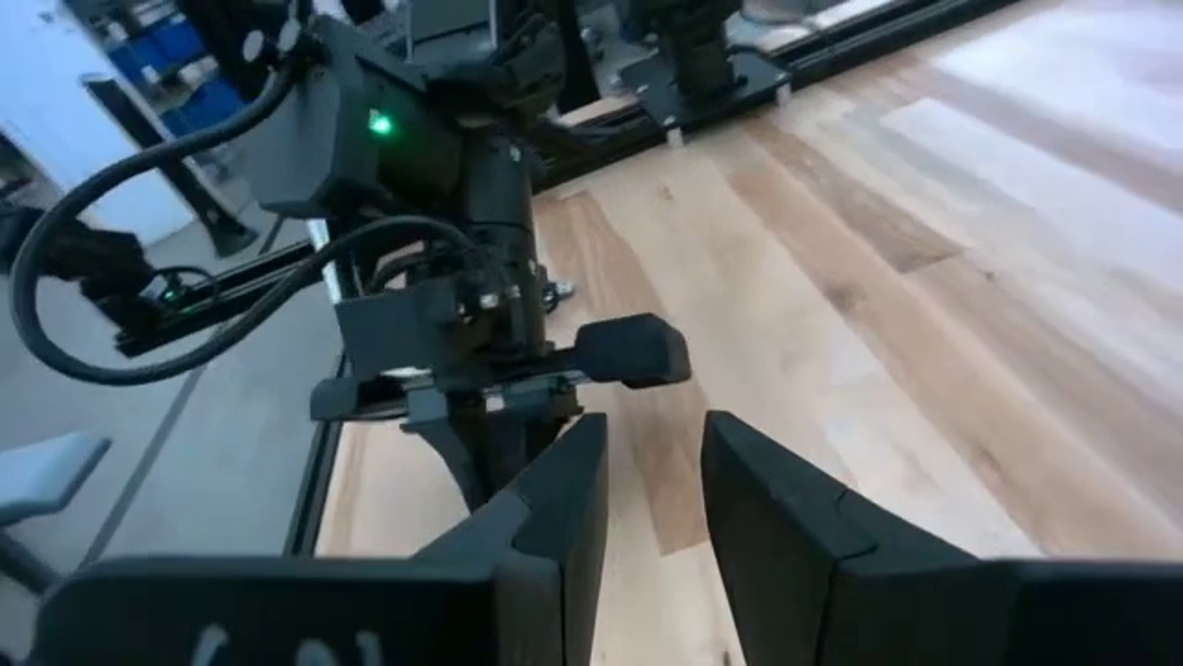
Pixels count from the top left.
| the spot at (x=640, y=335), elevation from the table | 8.5 centimetres |
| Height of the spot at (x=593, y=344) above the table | 8.4 centimetres |
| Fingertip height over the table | 15.9 centimetres |
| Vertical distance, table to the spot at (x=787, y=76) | 2.4 centimetres |
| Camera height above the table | 24.2 centimetres |
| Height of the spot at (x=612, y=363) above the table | 7.8 centimetres |
